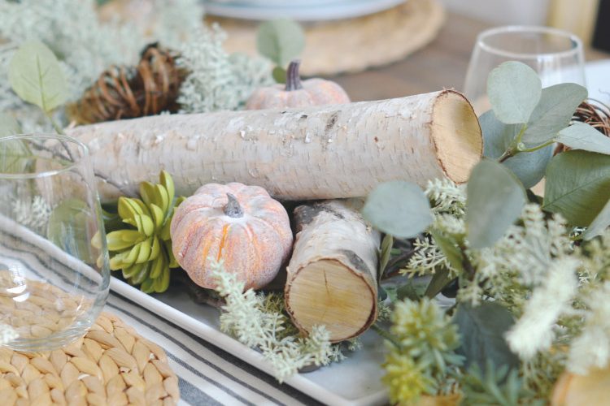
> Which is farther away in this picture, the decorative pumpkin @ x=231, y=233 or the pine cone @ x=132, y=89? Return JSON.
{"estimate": "pine cone"}
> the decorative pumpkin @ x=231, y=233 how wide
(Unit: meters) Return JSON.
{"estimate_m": 0.071}
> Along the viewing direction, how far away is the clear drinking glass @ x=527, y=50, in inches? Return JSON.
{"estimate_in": 34.1}
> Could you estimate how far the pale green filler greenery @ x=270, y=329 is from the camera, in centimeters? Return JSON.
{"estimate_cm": 59.7}
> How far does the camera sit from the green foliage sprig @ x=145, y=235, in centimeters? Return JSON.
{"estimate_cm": 65.8}
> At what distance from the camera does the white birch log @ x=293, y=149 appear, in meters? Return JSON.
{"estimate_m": 0.656}
